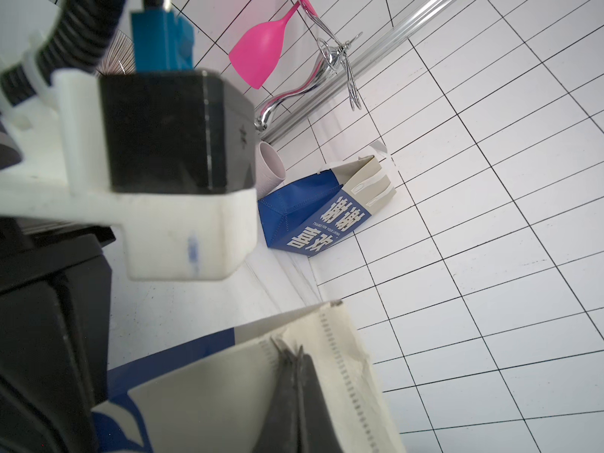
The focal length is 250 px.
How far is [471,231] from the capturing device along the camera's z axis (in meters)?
0.548

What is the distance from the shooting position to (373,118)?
2.253 ft

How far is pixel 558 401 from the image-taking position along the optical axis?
45.7cm

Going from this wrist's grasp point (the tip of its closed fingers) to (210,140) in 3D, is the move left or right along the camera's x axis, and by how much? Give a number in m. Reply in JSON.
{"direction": "left", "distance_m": 0.019}

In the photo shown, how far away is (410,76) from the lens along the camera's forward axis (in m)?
0.652

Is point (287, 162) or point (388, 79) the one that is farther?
point (287, 162)

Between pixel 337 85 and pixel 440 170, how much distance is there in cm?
36.8

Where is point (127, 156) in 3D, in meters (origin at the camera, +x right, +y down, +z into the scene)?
(-0.041, -0.015, 0.058)

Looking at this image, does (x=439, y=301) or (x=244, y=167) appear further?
(x=439, y=301)

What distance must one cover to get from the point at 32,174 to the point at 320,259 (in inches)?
26.26

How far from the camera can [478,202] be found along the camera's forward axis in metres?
0.549

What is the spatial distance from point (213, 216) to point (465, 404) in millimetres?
669

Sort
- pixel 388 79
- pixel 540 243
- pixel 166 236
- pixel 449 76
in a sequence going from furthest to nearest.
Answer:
1. pixel 388 79
2. pixel 449 76
3. pixel 540 243
4. pixel 166 236

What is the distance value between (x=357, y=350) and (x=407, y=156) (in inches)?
24.12

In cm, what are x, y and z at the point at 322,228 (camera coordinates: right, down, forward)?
(4.6, 0.4, 57.6)

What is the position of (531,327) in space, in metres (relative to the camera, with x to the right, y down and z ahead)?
(0.432, 0.178, 0.486)

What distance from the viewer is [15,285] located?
78mm

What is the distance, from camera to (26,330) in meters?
0.079

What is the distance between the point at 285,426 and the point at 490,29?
81.2cm

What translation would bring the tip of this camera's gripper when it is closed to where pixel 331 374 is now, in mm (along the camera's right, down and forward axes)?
(13, 5, 7)

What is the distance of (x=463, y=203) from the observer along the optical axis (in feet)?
1.844

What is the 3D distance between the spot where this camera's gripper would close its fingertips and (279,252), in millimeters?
491

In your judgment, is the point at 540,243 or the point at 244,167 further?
the point at 540,243

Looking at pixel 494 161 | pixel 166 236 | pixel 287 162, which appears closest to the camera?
pixel 166 236

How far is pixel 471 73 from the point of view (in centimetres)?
58.6

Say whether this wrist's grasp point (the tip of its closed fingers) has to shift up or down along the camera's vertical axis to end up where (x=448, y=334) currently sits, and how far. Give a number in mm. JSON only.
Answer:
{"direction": "down", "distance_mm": 164}
